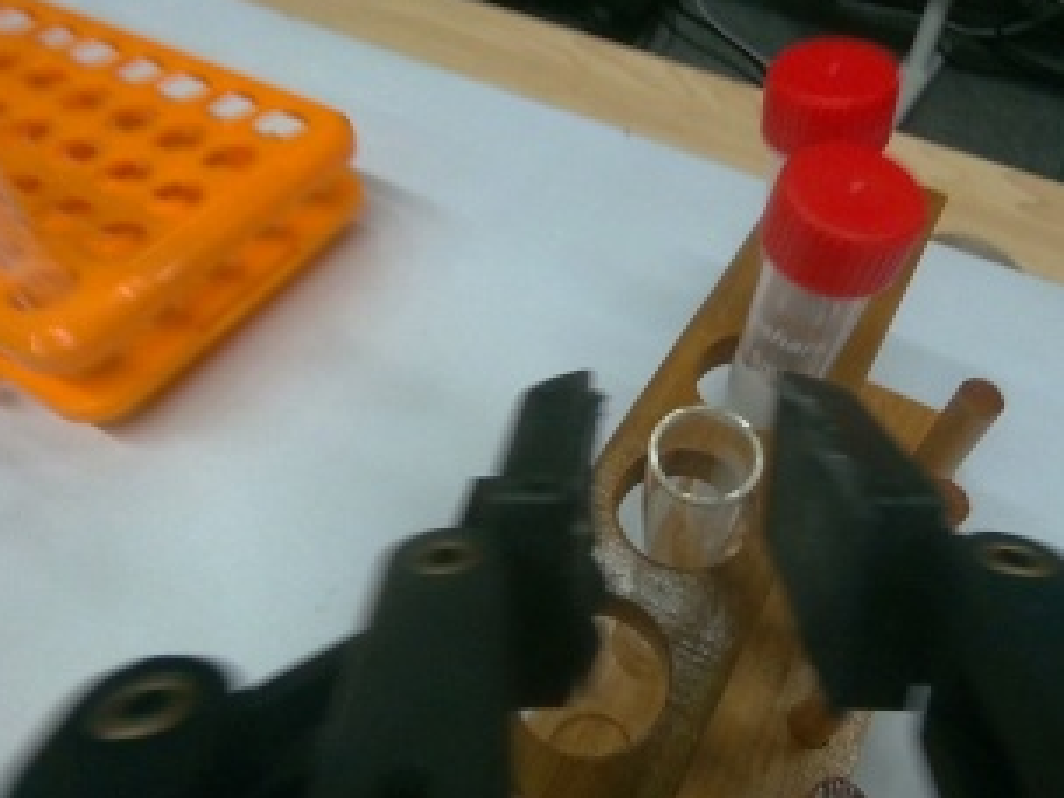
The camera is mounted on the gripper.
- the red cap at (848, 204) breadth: 2.0 centimetres
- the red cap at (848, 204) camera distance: 10.1 centimetres
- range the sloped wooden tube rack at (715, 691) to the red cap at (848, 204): 6.9 centimetres
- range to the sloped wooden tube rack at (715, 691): 10.7 centimetres
